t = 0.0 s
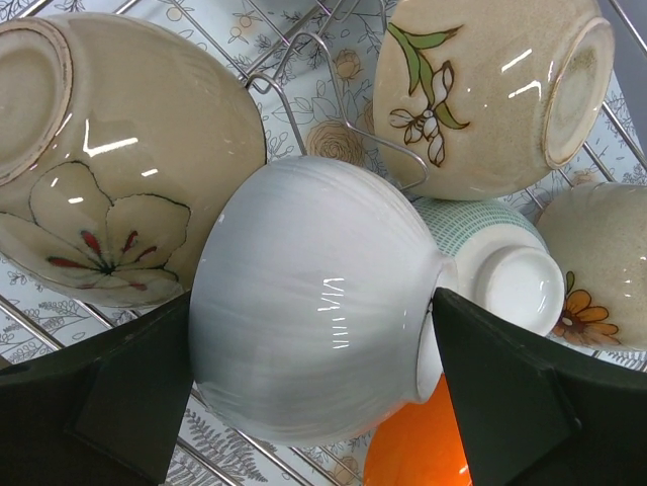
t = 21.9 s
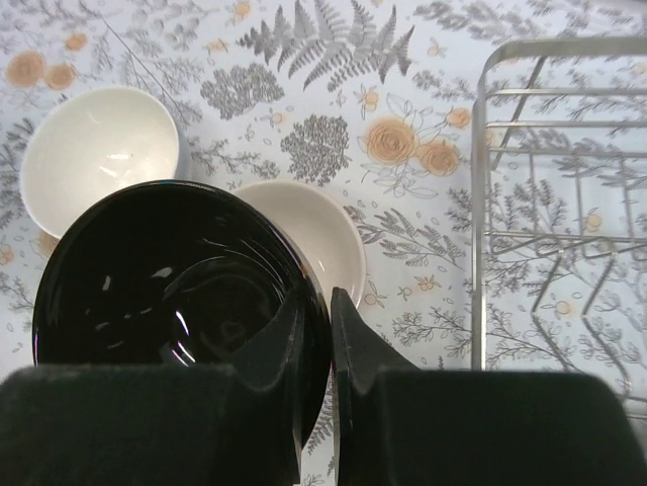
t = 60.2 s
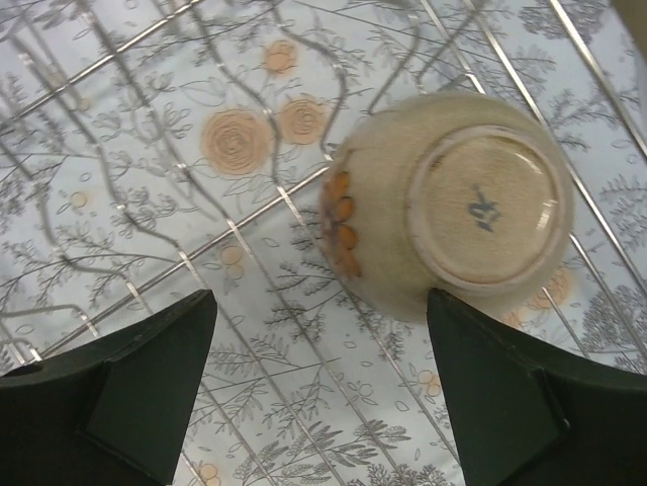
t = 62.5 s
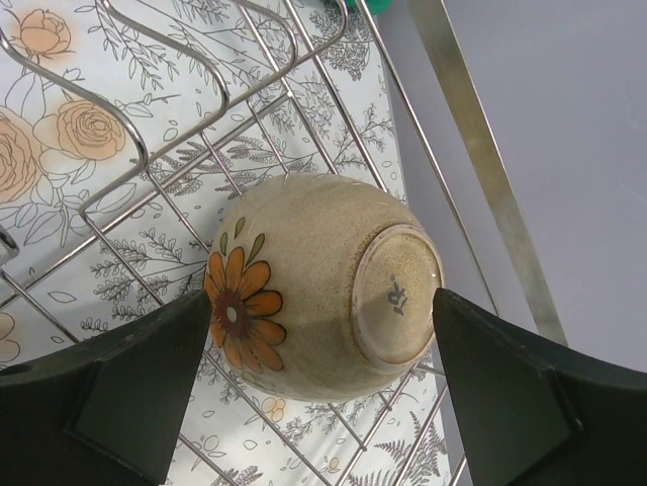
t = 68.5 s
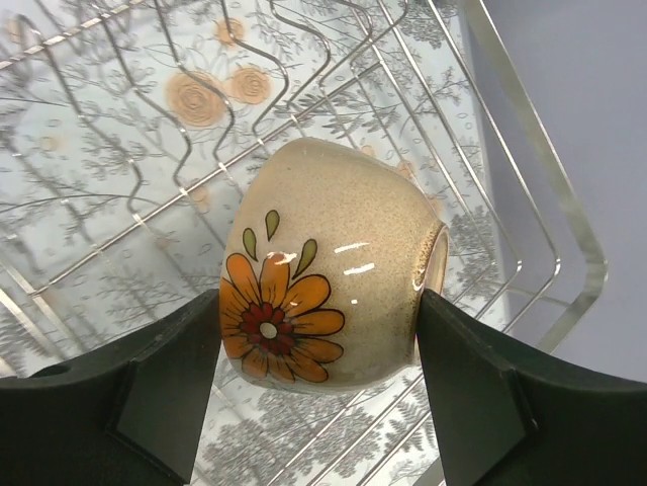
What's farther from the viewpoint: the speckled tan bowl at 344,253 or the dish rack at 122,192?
The dish rack.
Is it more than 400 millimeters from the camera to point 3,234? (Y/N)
N.
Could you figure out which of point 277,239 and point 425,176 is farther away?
Point 425,176.
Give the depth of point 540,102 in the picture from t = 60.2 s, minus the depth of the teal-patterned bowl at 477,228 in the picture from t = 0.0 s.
33 millimeters.
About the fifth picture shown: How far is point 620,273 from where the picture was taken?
316 millimeters.
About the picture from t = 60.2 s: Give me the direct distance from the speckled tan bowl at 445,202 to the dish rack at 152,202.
168 millimeters.
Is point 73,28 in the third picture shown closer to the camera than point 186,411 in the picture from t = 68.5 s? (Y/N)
N.
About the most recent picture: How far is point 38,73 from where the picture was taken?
239 millimeters.
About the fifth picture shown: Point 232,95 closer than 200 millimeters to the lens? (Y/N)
N.
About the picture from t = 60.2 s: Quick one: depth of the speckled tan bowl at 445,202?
139 millimeters.
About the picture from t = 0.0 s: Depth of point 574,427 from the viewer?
64 millimeters.
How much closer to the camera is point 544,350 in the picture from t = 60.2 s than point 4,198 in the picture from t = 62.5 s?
64 millimeters.
